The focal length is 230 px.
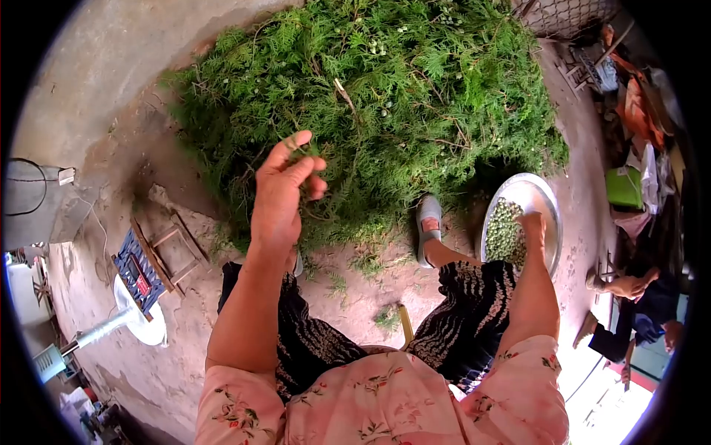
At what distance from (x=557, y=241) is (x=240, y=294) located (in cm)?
103.4

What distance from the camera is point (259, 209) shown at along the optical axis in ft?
0.732

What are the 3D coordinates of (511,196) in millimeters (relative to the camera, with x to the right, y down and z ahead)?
(636, -97, 736)

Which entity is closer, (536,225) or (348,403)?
(348,403)

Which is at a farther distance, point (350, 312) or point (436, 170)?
point (350, 312)

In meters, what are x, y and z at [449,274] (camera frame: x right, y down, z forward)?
(0.246, 0.132, 0.522)

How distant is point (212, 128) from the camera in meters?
0.502

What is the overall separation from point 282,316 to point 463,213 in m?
0.673

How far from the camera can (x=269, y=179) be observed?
0.754ft

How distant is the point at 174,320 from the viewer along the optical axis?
0.696 meters

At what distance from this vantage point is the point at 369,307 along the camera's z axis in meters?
0.728

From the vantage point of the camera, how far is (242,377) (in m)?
0.203

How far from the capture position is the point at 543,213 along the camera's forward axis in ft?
2.161

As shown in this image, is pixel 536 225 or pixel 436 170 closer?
pixel 536 225

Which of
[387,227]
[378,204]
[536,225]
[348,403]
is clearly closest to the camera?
[348,403]

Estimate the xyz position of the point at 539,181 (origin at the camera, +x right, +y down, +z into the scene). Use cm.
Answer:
(67.0, -14.1, 59.2)

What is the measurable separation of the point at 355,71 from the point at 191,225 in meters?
0.748

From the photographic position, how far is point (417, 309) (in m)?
0.742

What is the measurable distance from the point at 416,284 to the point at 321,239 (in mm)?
354

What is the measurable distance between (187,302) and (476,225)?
1.171m

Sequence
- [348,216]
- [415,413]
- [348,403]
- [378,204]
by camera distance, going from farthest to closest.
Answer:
1. [378,204]
2. [348,216]
3. [348,403]
4. [415,413]

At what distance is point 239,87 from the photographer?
0.443 metres

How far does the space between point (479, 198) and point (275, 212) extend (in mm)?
727
